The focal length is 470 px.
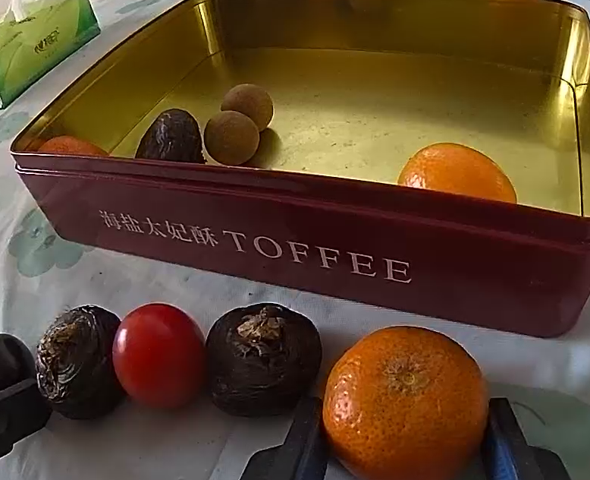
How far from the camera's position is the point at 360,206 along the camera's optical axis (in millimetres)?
118

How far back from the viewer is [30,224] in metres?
0.225

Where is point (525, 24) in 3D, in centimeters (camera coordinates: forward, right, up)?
(21.2, 11.6, 12.1)

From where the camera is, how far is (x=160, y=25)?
254 millimetres

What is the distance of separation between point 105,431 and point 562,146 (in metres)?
0.219

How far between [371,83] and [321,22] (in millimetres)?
62

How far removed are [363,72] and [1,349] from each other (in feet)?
0.738

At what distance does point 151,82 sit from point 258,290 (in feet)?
0.556

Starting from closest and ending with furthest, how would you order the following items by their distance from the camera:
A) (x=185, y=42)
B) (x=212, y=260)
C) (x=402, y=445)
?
(x=402, y=445)
(x=212, y=260)
(x=185, y=42)

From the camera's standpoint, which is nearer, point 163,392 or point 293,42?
point 163,392

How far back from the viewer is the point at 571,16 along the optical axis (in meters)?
0.192

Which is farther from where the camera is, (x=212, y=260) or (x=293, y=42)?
(x=293, y=42)

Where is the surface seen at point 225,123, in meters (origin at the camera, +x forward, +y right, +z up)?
(0.200, -0.032, 0.051)

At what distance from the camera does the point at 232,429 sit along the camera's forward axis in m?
0.130

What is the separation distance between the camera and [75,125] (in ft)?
0.711

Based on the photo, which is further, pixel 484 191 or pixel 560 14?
pixel 560 14

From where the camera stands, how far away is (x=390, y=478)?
0.303 ft

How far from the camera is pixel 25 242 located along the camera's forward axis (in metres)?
0.216

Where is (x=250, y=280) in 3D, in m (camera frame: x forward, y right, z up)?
(0.166, -0.016, -0.014)

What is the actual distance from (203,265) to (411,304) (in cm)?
7.8

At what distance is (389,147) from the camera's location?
0.202 metres

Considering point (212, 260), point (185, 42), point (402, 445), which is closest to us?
point (402, 445)

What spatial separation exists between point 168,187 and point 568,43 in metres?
0.211
